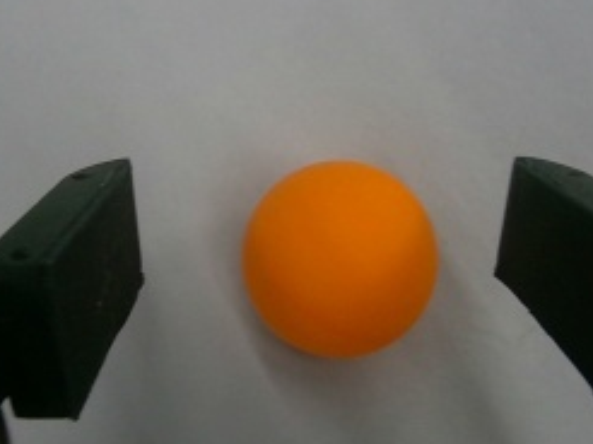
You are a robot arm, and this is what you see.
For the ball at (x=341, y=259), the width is 3.9 centimetres.
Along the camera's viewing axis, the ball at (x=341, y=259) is 9.9 centimetres out.
